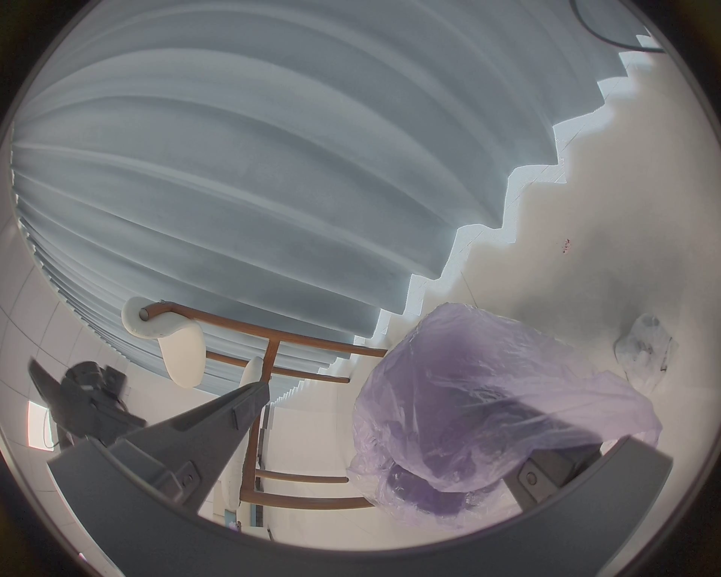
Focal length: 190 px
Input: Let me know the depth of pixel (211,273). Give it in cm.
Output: About 53.3 cm.
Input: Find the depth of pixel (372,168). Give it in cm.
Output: Roughly 37.9 cm.
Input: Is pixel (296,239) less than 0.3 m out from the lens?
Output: No.
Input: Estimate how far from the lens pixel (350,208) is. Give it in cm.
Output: Depth: 39.7 cm.
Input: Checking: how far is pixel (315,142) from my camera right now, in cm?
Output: Its depth is about 33.6 cm.
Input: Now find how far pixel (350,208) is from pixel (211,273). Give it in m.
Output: About 0.490 m, straight-line.
